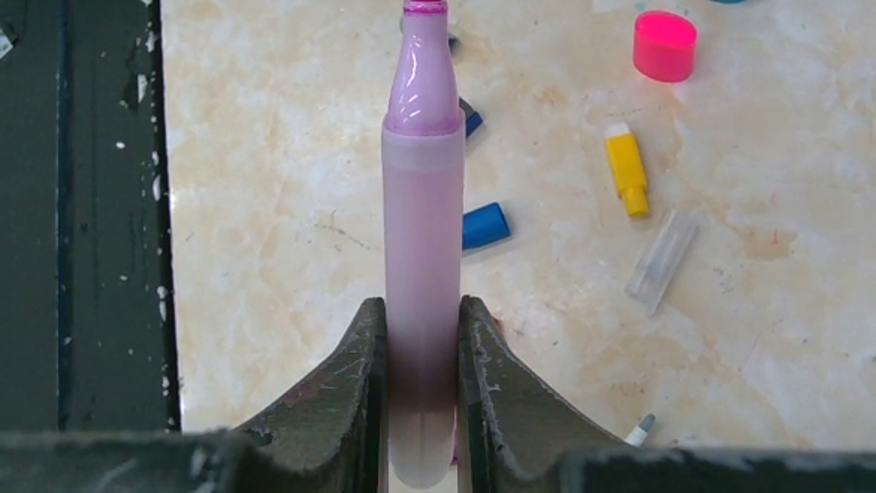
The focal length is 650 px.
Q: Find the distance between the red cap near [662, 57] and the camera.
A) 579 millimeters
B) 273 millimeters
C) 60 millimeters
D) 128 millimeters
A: B
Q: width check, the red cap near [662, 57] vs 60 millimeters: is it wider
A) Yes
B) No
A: B
